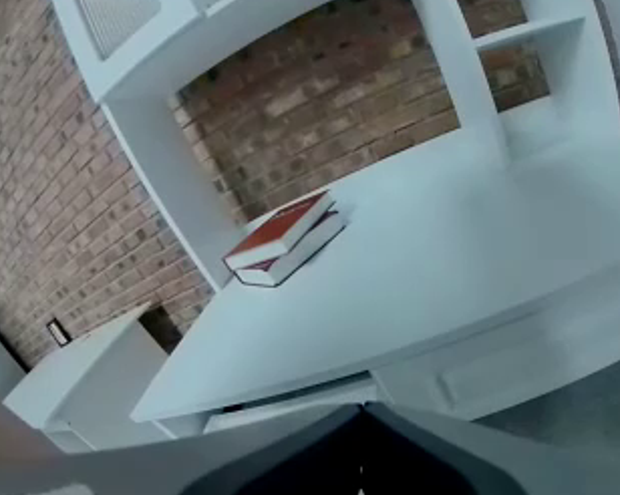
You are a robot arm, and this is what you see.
<question>Give me the range from the camera to the red book seen at (284, 238). I need it in millimetres. Roughly is fine. Tell me briefly.</question>
<answer>It's about 542 mm away.</answer>
<question>Roughly how far is pixel (592, 274) from the red book seen at (284, 238) in the actual scene? I need it in millimetres. Roughly is fine. Tell me briefly.</question>
<answer>Straight line: 455 mm.</answer>
<question>Pixel (429, 25) is how far from pixel (266, 304)? I need it in millimetres. Roughly is fine. Tell me briefly.</question>
<answer>I get 670 mm.</answer>
<question>Pixel (145, 429) from pixel (536, 270), distance? I need it in millimetres. Roughly is fine. Tell me briefly.</question>
<answer>Straight line: 1162 mm.</answer>
<question>Which sits in front relative to the camera, pixel (429, 25) or pixel (145, 429)? Tell me briefly.</question>
<answer>Pixel (429, 25) sits closer.</answer>
